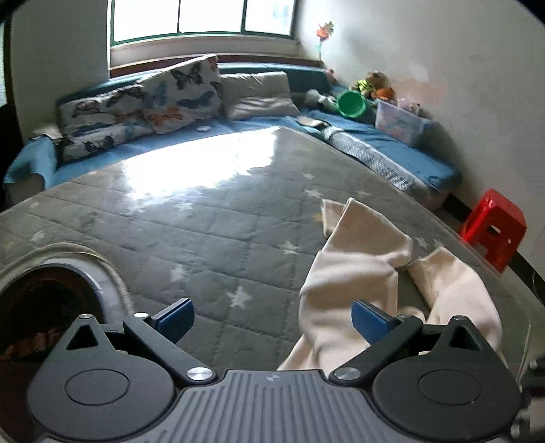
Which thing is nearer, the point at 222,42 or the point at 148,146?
the point at 148,146

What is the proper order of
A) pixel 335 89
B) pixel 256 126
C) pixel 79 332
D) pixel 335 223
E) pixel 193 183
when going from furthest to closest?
pixel 335 89 > pixel 256 126 > pixel 193 183 > pixel 335 223 > pixel 79 332

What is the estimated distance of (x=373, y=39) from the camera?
1564 millimetres

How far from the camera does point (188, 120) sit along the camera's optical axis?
4.775 ft

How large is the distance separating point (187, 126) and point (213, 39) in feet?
4.22

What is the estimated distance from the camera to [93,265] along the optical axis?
0.24 m

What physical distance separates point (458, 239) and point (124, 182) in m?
0.56

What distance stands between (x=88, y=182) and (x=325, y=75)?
2339 mm

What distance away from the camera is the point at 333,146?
1.56 m

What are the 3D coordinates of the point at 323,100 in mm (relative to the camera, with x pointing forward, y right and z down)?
(1852, 419, -1163)

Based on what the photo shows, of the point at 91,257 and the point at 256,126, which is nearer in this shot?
the point at 91,257

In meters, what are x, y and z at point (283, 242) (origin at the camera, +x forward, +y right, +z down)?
(0.298, 0.011, 0.003)

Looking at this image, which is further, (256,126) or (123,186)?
(256,126)

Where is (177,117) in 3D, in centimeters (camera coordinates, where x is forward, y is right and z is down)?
(141.2, -61.9, -78.8)

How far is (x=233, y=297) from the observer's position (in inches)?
9.65

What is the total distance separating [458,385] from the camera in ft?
0.14

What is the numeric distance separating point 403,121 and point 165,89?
5.400 ft

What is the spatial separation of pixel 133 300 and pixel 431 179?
1537 millimetres

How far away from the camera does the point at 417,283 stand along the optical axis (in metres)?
0.26

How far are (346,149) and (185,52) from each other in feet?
5.83

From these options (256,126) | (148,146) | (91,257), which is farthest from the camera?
(256,126)

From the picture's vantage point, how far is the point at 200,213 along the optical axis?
322mm

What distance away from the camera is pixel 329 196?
381 mm
